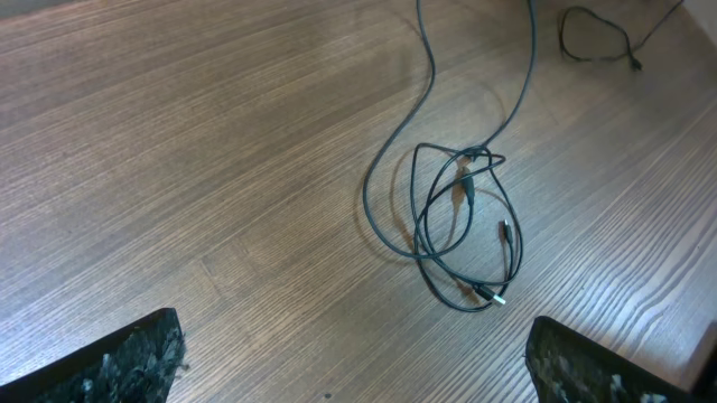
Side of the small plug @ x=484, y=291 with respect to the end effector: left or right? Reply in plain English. Right, as far as I can tell.
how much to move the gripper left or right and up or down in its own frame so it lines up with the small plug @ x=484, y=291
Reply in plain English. You'd move 13.5 cm to the right and 18.6 cm down.
